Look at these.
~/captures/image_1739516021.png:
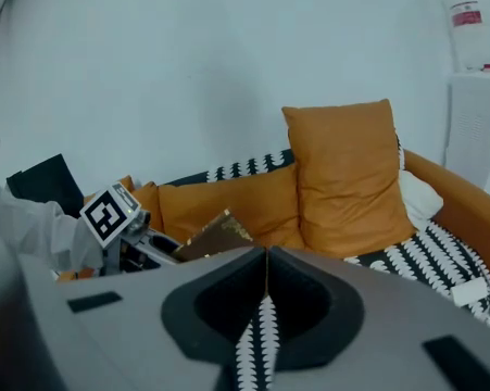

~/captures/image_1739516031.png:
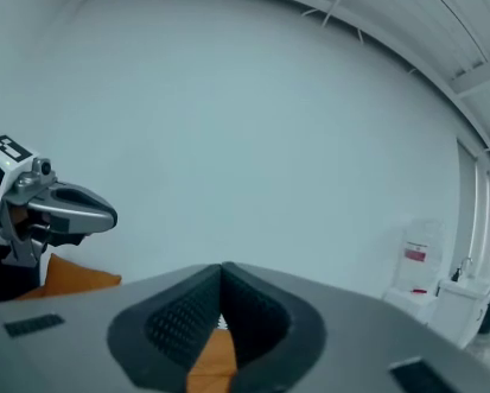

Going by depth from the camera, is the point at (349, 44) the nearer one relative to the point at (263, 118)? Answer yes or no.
No.
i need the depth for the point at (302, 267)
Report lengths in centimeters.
93.3 centimetres.
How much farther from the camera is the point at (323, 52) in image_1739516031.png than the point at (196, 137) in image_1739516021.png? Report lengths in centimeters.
37.3 centimetres.
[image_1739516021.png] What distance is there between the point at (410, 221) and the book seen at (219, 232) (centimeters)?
58.3 centimetres.
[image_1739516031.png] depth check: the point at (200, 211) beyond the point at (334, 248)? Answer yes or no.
No.
